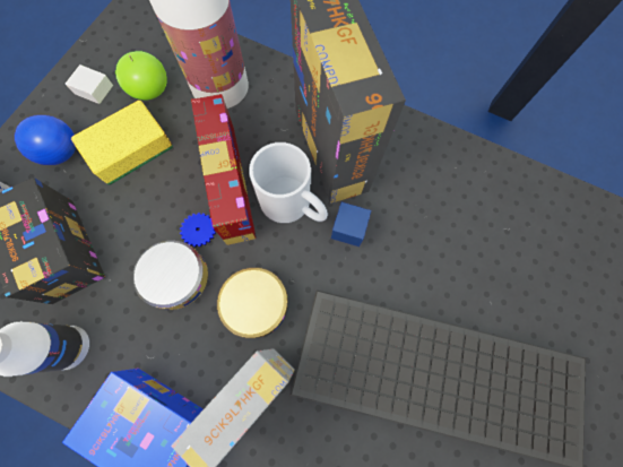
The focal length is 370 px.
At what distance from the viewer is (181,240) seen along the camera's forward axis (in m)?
0.522

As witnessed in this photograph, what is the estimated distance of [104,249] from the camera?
51.7 centimetres

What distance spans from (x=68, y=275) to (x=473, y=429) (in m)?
0.509

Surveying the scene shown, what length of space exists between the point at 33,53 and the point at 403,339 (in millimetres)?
1921

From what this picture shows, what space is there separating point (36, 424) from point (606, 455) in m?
1.466

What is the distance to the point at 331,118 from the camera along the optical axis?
1.223 ft

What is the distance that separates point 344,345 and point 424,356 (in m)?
0.101

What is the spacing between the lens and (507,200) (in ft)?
1.780

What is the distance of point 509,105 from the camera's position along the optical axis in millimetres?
1464

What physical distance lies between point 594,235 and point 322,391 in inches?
17.63

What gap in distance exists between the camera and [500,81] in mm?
1594

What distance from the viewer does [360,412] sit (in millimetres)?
450

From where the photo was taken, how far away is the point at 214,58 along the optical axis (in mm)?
480

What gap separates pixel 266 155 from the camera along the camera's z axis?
469 mm

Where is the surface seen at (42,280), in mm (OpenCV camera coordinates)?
(-297, 52, 430)

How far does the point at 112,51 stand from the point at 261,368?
22.39 inches

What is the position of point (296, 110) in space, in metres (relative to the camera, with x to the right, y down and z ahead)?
(-0.022, -0.189, 0.569)

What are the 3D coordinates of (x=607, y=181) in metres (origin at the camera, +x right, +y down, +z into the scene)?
(1.211, -0.212, 1.465)
